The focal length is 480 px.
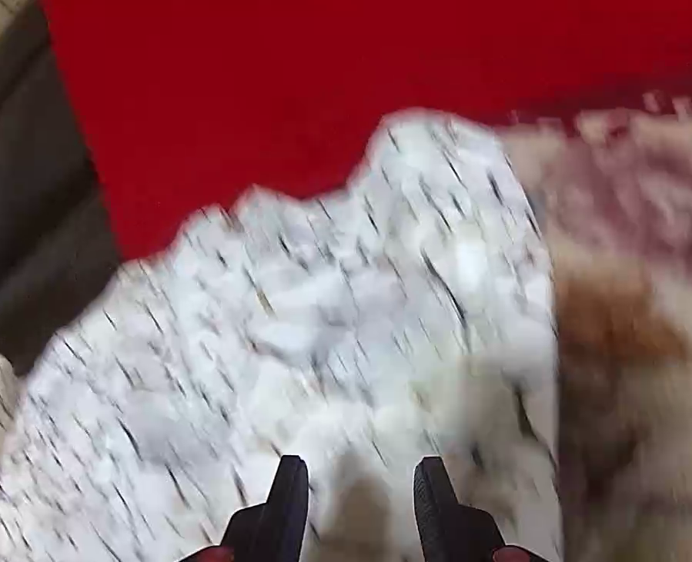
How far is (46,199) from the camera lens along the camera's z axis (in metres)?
0.50

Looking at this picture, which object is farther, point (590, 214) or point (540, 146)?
point (540, 146)

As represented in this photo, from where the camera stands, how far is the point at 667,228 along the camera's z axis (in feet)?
0.52

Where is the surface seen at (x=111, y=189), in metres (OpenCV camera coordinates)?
(-0.230, -0.096, 0.424)

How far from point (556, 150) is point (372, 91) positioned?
0.534 feet

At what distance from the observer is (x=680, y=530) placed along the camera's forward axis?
0.302 ft

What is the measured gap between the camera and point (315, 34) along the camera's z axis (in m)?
0.35

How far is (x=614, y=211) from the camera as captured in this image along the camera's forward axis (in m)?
0.18

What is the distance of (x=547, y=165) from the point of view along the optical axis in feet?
0.73

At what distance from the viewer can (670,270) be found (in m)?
0.15

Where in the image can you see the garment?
(269, 340)

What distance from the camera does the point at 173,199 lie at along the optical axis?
16.00 inches

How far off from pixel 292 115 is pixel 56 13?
0.34 metres

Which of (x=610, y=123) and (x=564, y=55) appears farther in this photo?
(x=564, y=55)

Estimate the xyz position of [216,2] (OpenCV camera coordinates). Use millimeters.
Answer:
(-114, -253, 361)

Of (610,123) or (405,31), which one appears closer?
(610,123)

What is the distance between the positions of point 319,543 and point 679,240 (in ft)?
0.55

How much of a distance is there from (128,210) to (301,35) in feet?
0.75
